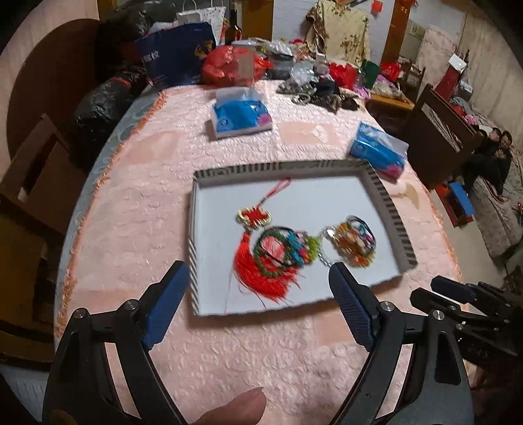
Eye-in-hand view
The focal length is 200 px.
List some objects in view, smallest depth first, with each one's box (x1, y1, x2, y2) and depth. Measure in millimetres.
- red tassel ornament: [234, 178, 298, 302]; 264 mm
- white cardboard tray: [189, 159, 417, 316]; 341 mm
- blue tissue pack: [349, 123, 408, 180]; 354 mm
- blue tissue pack: [212, 100, 272, 139]; 404 mm
- red plastic bag: [202, 45, 272, 87]; 541 mm
- red plastic bag: [329, 63, 358, 90]; 1326 mm
- red plastic bag: [380, 62, 402, 83]; 1982 mm

